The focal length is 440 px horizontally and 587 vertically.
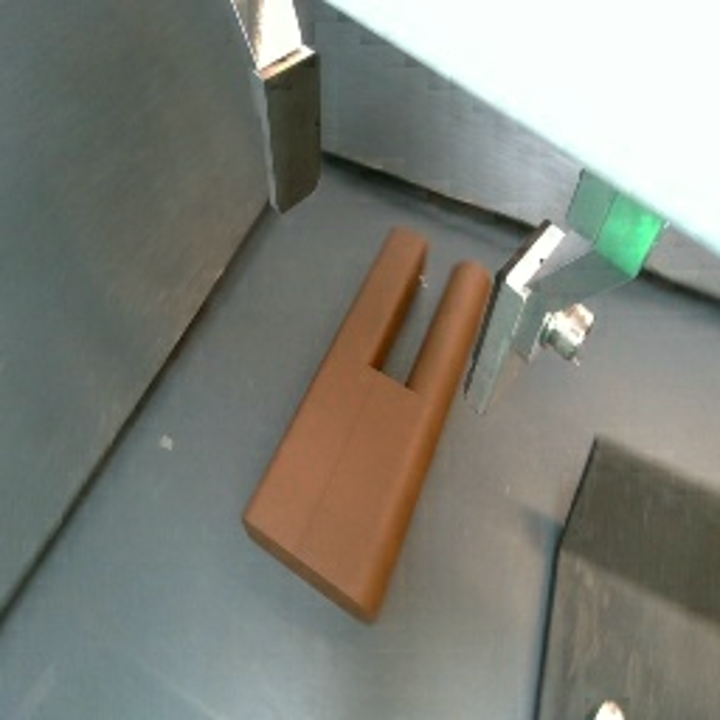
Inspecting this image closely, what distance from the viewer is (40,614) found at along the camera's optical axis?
0.609 feet

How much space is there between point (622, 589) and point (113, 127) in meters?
0.290

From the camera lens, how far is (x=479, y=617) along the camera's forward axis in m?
0.186

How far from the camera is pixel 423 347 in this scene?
22.5 centimetres

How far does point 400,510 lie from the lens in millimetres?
186

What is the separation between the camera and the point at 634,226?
0.289ft

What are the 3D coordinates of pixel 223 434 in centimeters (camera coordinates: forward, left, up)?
(22.4, 6.5, -2.7)

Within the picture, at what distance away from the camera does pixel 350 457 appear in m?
0.193

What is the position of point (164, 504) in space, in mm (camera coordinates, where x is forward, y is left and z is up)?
(208, 89, -50)

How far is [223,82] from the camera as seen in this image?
0.271 meters

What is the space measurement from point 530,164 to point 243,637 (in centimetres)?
25.5

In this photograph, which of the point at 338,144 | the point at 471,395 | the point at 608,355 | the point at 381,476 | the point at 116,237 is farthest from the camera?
the point at 338,144

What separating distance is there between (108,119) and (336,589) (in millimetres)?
204

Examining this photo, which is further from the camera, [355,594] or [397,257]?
[397,257]

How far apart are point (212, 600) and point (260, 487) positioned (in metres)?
0.043

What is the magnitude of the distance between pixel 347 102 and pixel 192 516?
8.83 inches

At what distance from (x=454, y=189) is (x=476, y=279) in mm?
71

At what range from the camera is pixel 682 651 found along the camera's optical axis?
0.175m

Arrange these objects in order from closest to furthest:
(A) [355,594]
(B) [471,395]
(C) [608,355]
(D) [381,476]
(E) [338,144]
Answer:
1. (B) [471,395]
2. (A) [355,594]
3. (D) [381,476]
4. (C) [608,355]
5. (E) [338,144]

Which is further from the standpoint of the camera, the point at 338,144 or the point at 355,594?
the point at 338,144

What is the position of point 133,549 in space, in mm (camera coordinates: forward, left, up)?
(198, 99, -64)

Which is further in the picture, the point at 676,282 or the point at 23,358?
the point at 676,282

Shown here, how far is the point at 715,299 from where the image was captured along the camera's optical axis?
10.08 inches
